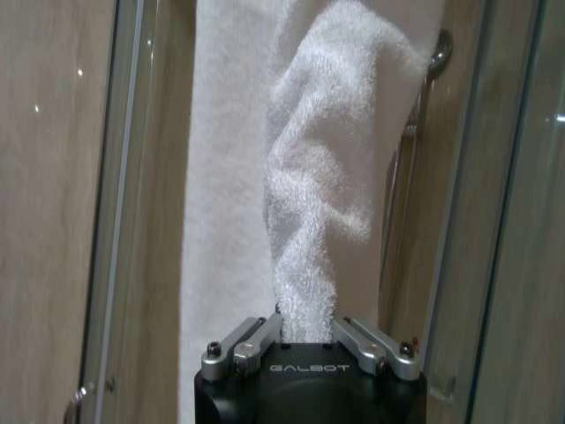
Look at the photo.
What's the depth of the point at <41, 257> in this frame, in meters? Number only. 0.485
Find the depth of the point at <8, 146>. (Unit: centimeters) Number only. 47.3
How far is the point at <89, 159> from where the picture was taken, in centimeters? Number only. 49.8
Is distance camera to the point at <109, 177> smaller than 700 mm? Yes
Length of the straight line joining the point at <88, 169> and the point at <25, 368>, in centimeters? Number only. 29.2
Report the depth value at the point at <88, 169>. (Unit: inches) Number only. 19.5
